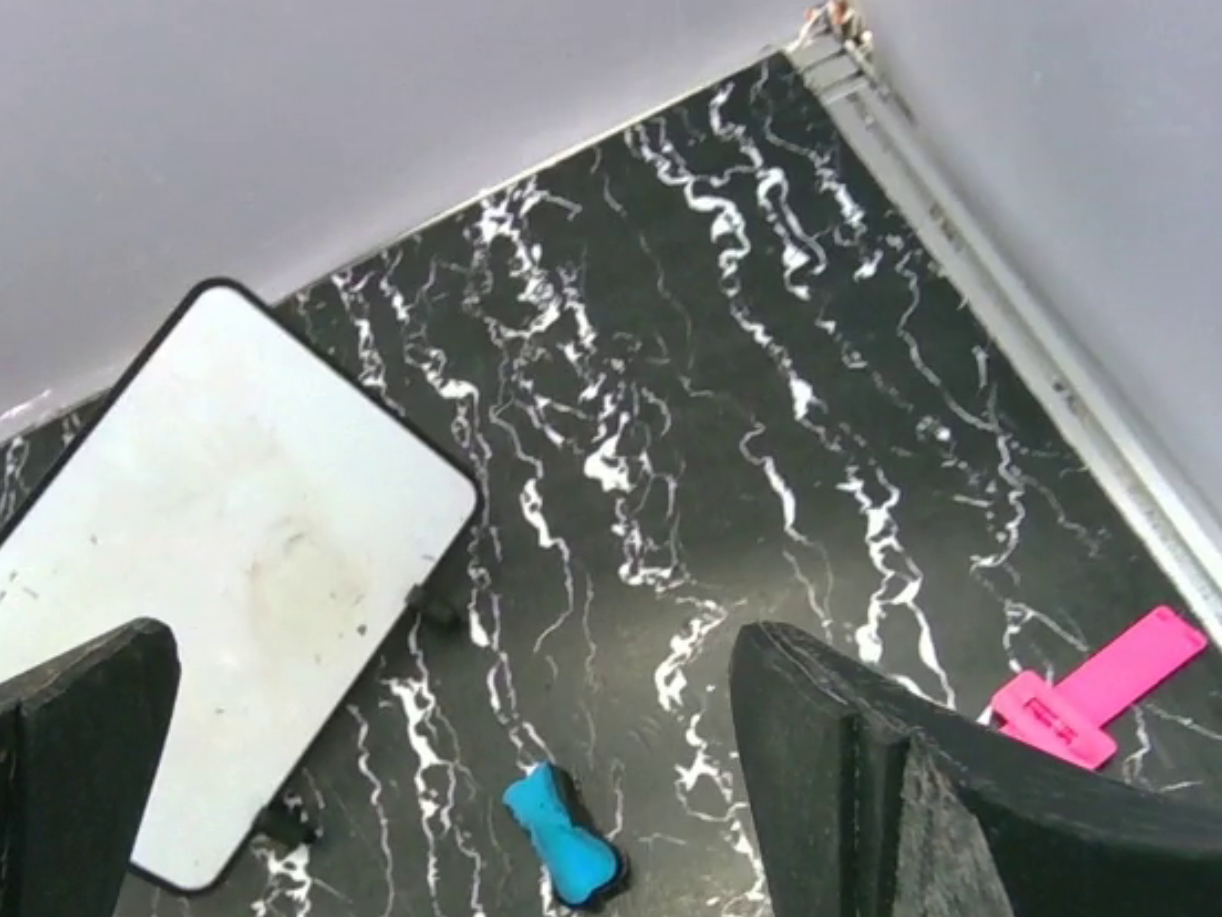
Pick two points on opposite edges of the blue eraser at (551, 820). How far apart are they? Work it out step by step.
True size: about 7.1 cm
Endpoints: (523, 778), (603, 895)
Size in pixels = sqrt((603 - 523)^2 + (895 - 778)^2) = 142 px
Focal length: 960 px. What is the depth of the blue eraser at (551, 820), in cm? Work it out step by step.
Depth = focal length * true size / size in pixels = 960 * 7.1 / 142 = 48.0 cm
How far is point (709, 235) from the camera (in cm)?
65.8
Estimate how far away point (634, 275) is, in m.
0.667
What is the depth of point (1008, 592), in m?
0.480
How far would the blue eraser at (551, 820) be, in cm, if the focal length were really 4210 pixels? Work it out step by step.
Depth = focal length * true size / size in pixels = 4210 * 7.1 / 142 = 210.5 cm
